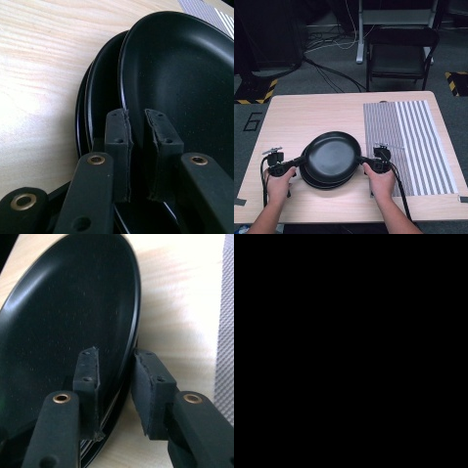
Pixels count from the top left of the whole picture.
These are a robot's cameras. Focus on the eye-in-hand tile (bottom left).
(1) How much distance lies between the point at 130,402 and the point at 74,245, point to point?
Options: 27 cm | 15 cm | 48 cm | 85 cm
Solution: 15 cm
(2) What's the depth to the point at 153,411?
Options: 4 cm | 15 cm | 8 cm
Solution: 8 cm
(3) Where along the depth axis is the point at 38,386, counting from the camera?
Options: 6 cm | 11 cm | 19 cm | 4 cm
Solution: 19 cm
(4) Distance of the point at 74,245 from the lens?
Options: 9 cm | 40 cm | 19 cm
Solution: 19 cm
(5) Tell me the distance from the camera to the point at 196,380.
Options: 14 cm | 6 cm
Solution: 14 cm
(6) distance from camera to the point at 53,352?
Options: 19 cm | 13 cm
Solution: 19 cm
